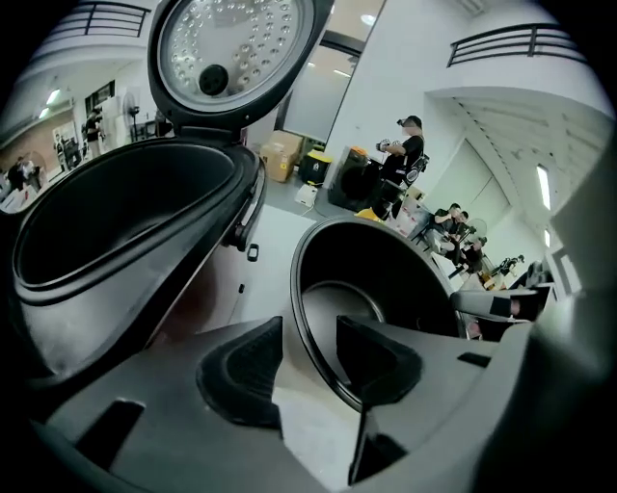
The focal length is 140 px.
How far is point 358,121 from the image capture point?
1.911 meters

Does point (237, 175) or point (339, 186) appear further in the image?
point (339, 186)

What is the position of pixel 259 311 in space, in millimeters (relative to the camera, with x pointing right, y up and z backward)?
(-79, -104, -212)

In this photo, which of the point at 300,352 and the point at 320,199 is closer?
the point at 300,352

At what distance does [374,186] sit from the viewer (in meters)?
1.627

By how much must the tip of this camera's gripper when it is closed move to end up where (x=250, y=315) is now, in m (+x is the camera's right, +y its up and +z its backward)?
(-0.100, -0.054, -0.093)

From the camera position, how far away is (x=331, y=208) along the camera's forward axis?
2.114 meters

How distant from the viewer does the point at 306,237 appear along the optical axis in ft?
0.455

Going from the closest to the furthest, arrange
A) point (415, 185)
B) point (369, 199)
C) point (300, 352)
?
point (300, 352) < point (369, 199) < point (415, 185)

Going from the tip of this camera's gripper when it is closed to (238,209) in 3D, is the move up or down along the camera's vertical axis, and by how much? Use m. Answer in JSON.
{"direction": "up", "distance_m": 0.078}

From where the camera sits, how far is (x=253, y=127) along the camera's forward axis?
88.71 inches

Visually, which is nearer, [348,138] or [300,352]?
[300,352]

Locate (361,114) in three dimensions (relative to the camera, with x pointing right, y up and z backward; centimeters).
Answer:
(83.4, 216.0, -181.7)

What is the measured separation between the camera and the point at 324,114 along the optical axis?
6.753ft

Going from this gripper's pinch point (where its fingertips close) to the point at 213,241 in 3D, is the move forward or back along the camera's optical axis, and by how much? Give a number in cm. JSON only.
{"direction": "back", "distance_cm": 4.2}

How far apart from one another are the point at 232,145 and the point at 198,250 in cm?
18.3

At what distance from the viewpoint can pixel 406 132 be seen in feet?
4.283

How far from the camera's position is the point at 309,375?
6.64 inches

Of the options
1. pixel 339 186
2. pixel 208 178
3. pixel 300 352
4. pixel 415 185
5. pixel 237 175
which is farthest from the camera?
pixel 415 185

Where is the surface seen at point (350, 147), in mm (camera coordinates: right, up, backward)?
(545, 1325, -1705)

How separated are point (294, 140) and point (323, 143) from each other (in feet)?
2.170

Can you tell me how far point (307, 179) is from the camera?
7.905 feet

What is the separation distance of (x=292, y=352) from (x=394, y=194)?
283 mm

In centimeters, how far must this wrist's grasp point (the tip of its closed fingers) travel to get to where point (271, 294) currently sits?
15.2

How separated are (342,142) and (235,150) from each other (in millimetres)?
2730

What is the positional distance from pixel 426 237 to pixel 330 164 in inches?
86.20

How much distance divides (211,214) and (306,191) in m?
1.991
